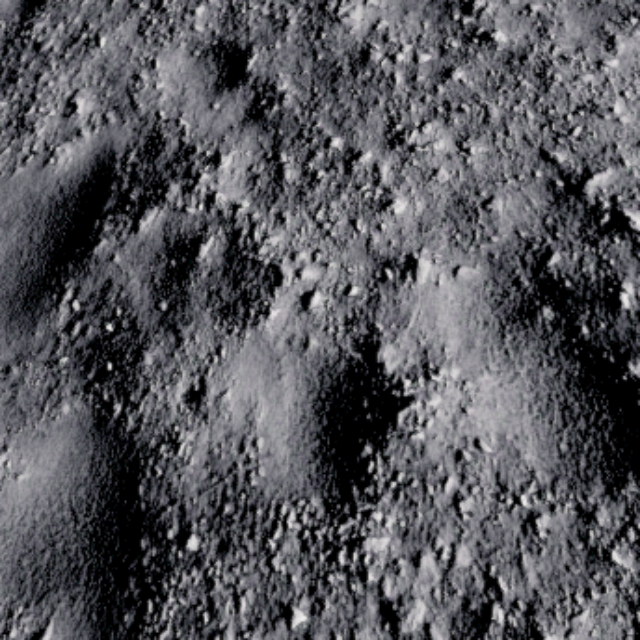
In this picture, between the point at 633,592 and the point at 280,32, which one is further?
the point at 280,32

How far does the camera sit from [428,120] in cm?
322

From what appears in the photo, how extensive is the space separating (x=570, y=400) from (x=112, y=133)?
114 inches

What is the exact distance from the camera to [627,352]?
8.78 feet

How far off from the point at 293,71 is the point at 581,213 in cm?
179

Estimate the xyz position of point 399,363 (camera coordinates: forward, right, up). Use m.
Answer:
(2.79, 0.33, -0.17)

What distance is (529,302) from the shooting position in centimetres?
280

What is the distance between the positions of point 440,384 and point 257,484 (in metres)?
0.90

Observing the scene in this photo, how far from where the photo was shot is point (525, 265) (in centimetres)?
287

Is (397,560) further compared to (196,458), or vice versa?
(196,458)

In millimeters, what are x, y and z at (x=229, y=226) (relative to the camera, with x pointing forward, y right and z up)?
(3168, -501, 522)

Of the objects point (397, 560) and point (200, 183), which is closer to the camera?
point (397, 560)

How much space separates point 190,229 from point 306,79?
1172 mm

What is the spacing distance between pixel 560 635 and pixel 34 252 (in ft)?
9.96

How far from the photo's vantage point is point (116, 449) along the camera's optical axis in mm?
2828

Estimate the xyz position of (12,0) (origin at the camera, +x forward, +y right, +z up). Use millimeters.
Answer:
(4164, -2448, 2534)

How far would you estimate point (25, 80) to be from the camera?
12.5 feet

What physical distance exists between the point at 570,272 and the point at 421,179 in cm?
82

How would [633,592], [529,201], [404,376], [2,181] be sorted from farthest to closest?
[2,181]
[529,201]
[404,376]
[633,592]

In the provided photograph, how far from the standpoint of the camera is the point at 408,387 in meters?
2.75

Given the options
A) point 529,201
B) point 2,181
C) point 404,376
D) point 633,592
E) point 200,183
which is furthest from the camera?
point 2,181

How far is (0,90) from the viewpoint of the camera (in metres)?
3.83

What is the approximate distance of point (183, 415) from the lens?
2.84m
